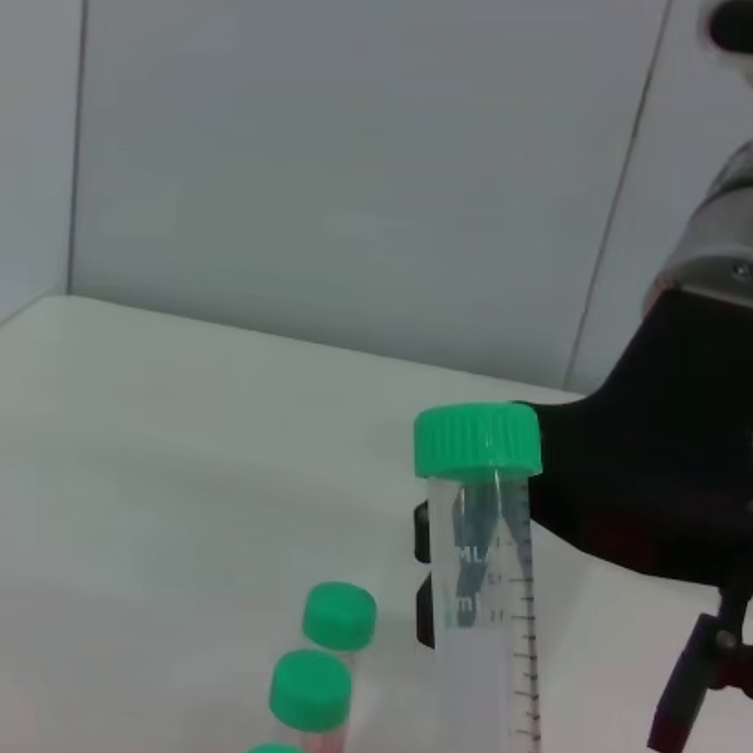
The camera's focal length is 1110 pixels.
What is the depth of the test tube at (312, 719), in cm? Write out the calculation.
True size ≈ 1.9 cm
Edges: (272, 714), (347, 724)
Size in the image = √((347 - 272)² + (724 - 714)²) = 76 px
Distance = focal length × true size / size in the image = 1110 × 1.9 / 76 = 27.8 cm
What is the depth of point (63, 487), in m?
0.583
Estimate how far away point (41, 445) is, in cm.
62.3
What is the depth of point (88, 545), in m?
0.535
